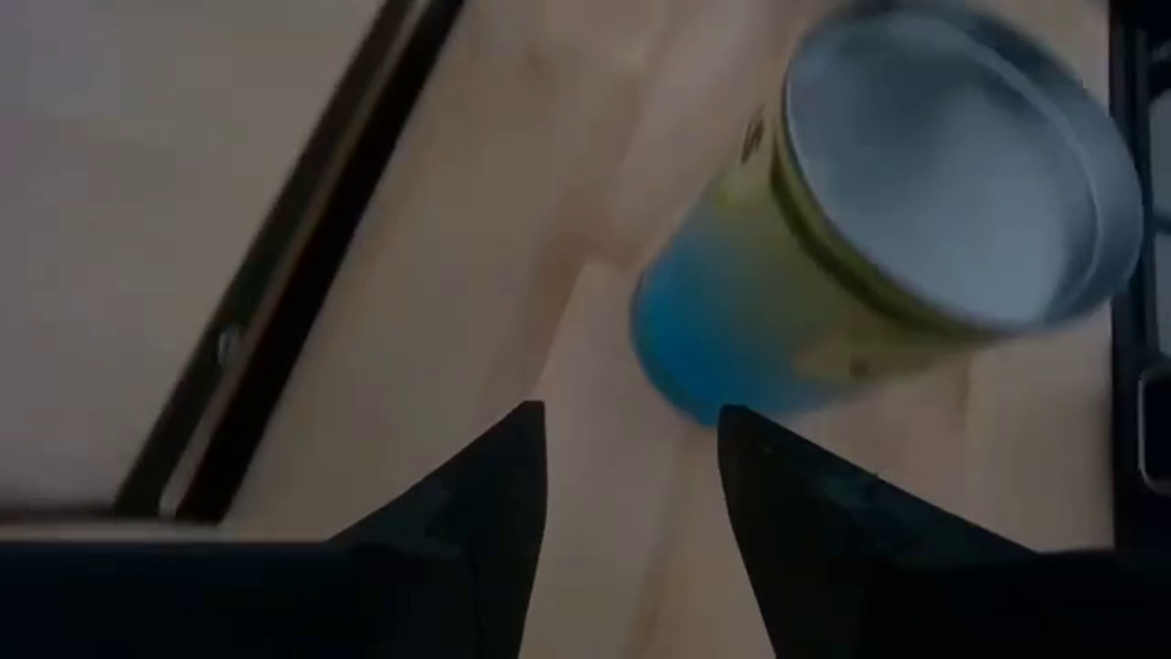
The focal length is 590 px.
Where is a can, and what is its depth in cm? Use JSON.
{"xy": [912, 229], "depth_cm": 9.7}
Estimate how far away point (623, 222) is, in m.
0.198
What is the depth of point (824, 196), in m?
0.097
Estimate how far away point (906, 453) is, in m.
0.190
